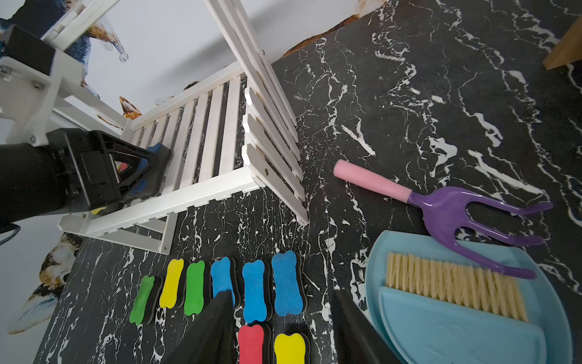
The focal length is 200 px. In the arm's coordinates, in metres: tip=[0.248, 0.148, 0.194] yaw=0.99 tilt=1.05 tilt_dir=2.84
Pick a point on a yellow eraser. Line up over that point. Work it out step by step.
Yellow eraser: at (292, 345)
Spot straight below the gripper: (355, 307)
Gap right in the picture ≈ -0.076 m
Gap up in the picture ≈ -0.037 m
Picture right, in the arm's axes = (cos(yaw), sin(yaw)) = (cos(0.99), sin(0.99)) = (0.549, 0.836)
Picture up, in the arm's axes = (-sin(yaw), cos(yaw)) = (-0.836, 0.549)
Move = gap right * picture right + gap up * picture up = -0.076 * (0.549, 0.836) + (-0.037) * (-0.836, 0.549) = (-0.011, -0.084) m
Target = tip + move = (0.248, 0.148) + (-0.011, -0.084) = (0.237, 0.064) m
Distance to move = sqrt((-0.011)^2 + (-0.084)^2) = 0.085 m
Lined up already (within 0.02 m)? 0.085 >= 0.02, so no
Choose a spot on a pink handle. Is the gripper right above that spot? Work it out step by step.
Pink handle: at (352, 173)
Spot straight below the gripper: (355, 307)
Gap right in the picture ≈ 0.025 m
Gap up in the picture ≈ 0.153 m
Picture right, in the arm's axes = (cos(yaw), sin(yaw)) = (cos(0.99), sin(0.99)) = (0.549, 0.836)
Picture up, in the arm's axes = (-sin(yaw), cos(yaw)) = (-0.836, 0.549)
Move = gap right * picture right + gap up * picture up = 0.025 * (0.549, 0.836) + 0.153 * (-0.836, 0.549) = (-0.114, 0.105) m
Target = tip + move = (0.248, 0.148) + (-0.114, 0.105) = (0.134, 0.253) m
Distance to move = sqrt((-0.114)^2 + 0.105^2) = 0.155 m
Lined up (within 0.02 m)? 0.155 >= 0.02, so no
